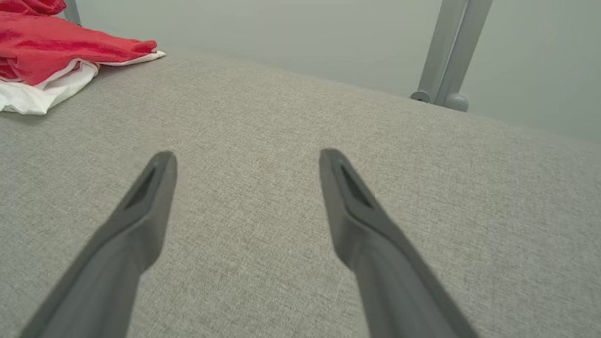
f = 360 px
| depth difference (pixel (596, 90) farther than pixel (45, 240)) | 330 mm |
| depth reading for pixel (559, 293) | 227 mm |
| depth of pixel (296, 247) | 231 mm |
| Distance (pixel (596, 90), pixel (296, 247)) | 533 mm |
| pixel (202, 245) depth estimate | 224 mm |
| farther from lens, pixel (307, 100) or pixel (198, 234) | Pixel (307, 100) |
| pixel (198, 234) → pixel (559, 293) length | 208 mm |
